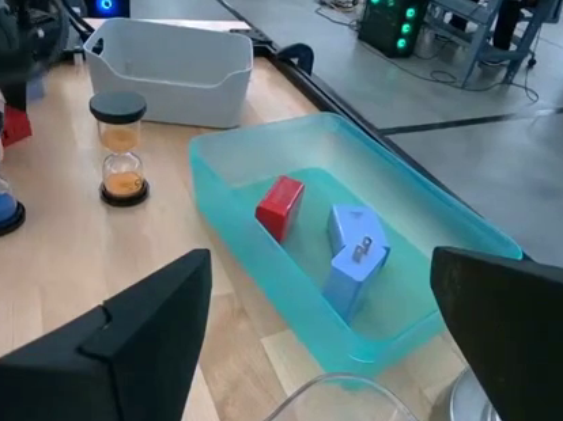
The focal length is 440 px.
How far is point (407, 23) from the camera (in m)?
3.38
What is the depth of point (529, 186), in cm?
225.3
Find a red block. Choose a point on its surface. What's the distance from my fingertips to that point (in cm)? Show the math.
Where the fingertips would meet: at (328, 268), depth ~ 10.9 cm
Red block: at (279, 204), depth ~ 38.4 cm
Forward = object depth - fingertip depth = 38.4 - 10.9 = 27.5 cm
Right of the fingertips ~ -1.5 cm
Down from the fingertips ~ -0.9 cm
Distance = sqrt(forward**2 + right**2 + down**2) = sqrt(27.5**2 + (-1.5)**2 + (-0.9)**2) = 27.6 cm
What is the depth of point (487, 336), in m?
0.08
